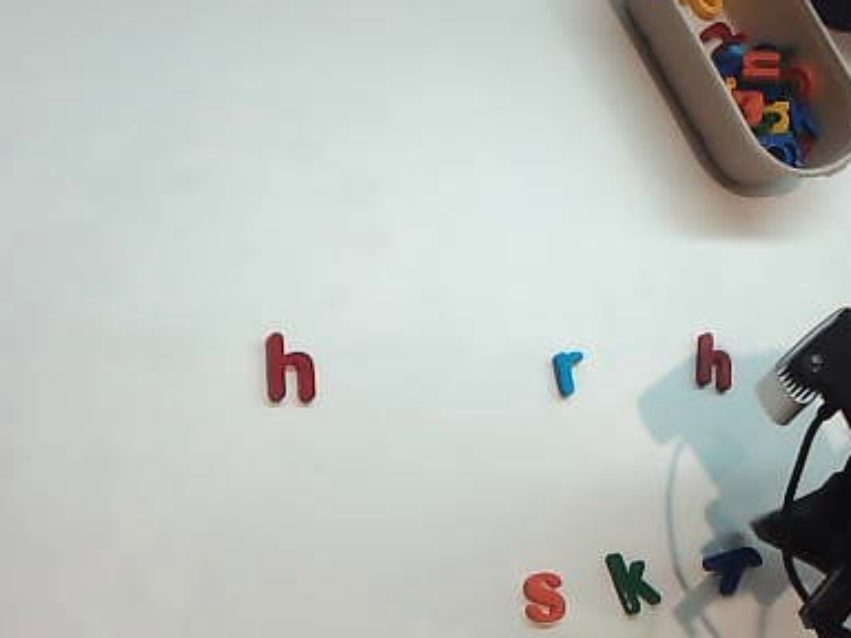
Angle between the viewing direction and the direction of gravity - 30°
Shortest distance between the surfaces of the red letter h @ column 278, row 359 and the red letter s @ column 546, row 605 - 13 centimetres
